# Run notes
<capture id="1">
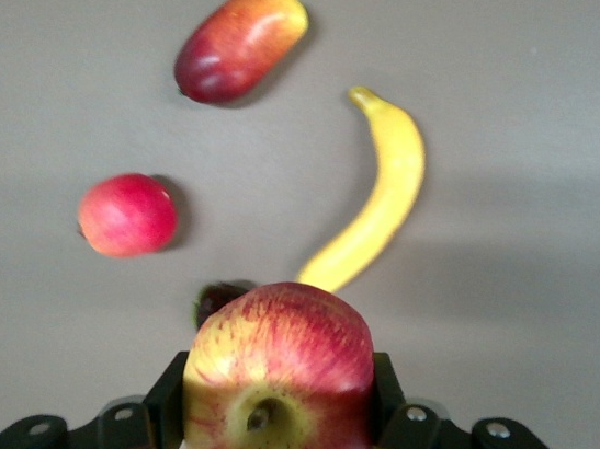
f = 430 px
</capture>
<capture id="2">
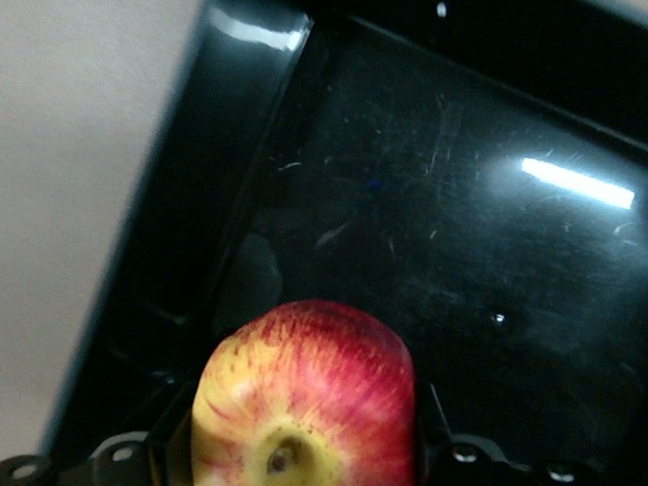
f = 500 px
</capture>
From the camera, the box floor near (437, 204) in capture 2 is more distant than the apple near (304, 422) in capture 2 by 4.8 inches.
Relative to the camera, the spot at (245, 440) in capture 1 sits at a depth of 5.1 inches.
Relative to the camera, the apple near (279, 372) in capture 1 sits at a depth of 5.0 inches.
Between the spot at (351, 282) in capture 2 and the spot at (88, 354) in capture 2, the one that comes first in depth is the spot at (88, 354) in capture 2.
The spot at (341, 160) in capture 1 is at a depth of 15.3 inches.
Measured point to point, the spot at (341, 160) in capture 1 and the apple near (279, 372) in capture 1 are 11.2 inches apart.
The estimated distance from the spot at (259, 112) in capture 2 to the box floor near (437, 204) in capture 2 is 3.9 inches.
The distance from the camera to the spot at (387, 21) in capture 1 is 14.5 inches.
